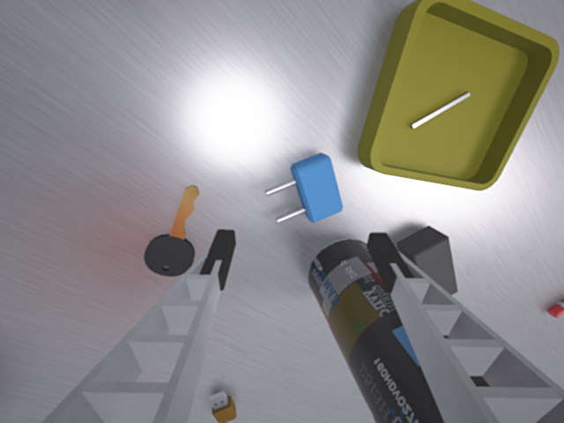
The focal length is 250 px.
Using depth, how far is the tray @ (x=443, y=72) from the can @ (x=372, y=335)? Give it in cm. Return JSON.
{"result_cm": 14.7}
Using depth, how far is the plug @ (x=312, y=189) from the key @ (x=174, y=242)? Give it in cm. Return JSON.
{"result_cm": 8.6}
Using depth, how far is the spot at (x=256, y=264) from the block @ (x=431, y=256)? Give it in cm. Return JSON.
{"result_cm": 12.0}
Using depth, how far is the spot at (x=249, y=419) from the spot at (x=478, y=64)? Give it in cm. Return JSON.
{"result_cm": 32.4}
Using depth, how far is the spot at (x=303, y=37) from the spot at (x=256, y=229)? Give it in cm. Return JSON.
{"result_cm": 10.7}
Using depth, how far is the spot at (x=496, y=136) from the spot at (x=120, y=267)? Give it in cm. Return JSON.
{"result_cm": 25.2}
